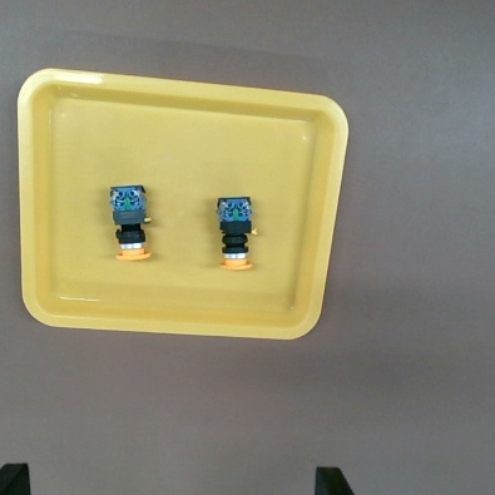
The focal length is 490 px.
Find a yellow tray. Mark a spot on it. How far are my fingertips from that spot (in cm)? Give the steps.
Where the fingertips would meet: at (178, 479), depth ≈ 16.4 cm
Yellow tray: at (183, 302), depth ≈ 56.8 cm
Ahead = object depth − fingertip depth = 56.8 − 16.4 = 40.4 cm
Right of the fingertips ≈ -2.0 cm
Down from the fingertips ≈ -6.0 cm
Total distance = √(ahead² + right² + down²) = √(40.4² + (-2.0)² + (-6.0)²) = 40.9 cm
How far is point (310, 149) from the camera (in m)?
0.529
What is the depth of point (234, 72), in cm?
50.2
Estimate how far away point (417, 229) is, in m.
0.562
